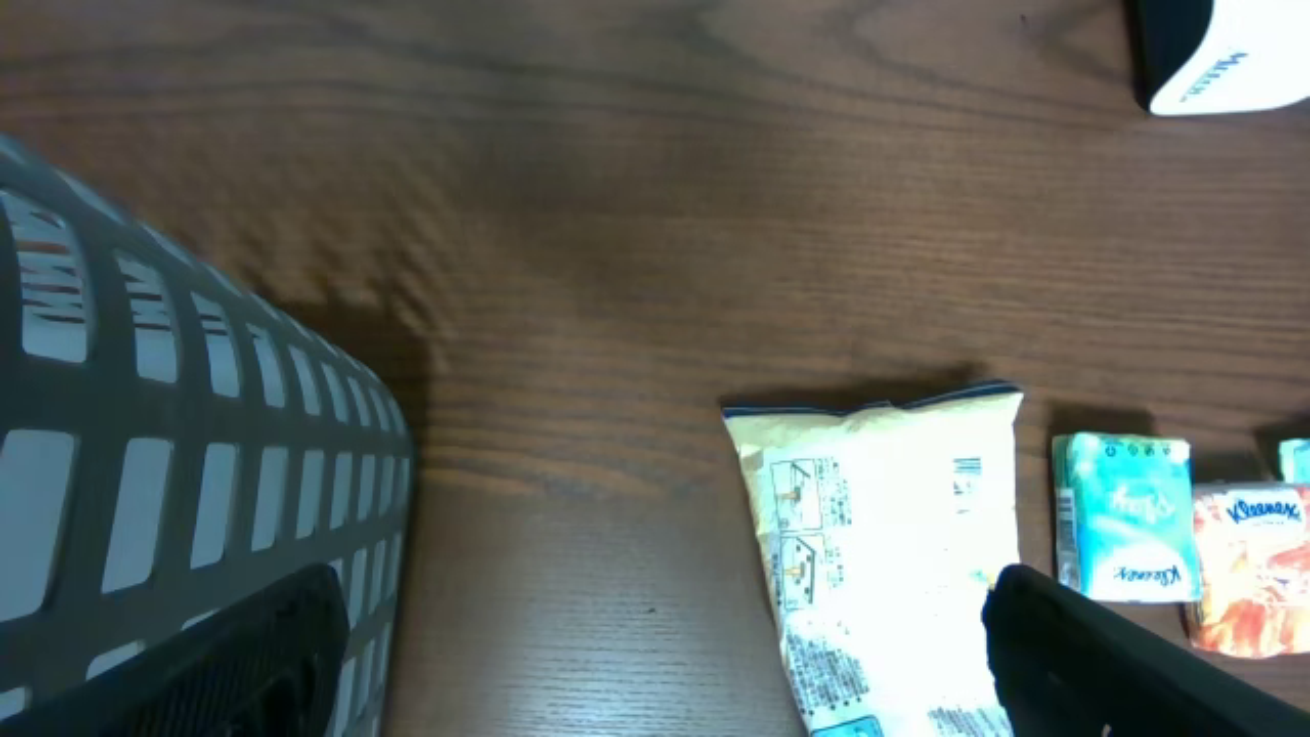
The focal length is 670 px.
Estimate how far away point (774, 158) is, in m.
0.35
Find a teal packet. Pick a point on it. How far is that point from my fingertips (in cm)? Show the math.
Where the fingertips would meet: at (653, 605), depth: about 9.5 cm
Teal packet: at (1126, 543), depth: about 29.1 cm
Ahead = object depth - fingertip depth = 29.1 - 9.5 = 19.6 cm
Right of the fingertips: about 20.7 cm
Down from the fingertips: about 4.3 cm
Straight-line distance = sqrt(ahead^2 + right^2 + down^2) = sqrt(19.6^2 + 20.7^2 + 4.3^2) = 28.8 cm
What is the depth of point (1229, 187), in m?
0.35
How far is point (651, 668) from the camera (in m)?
0.31
